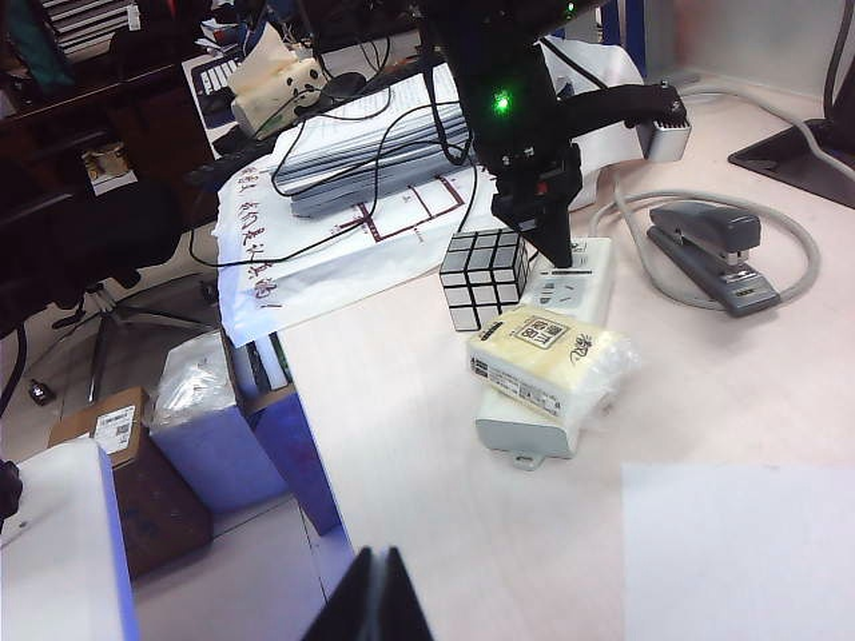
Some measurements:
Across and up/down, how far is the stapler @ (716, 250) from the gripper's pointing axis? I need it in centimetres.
Right by 19.8 centimeters and down by 10.0 centimeters
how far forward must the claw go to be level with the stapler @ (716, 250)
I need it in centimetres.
Approximately 32.9 centimeters
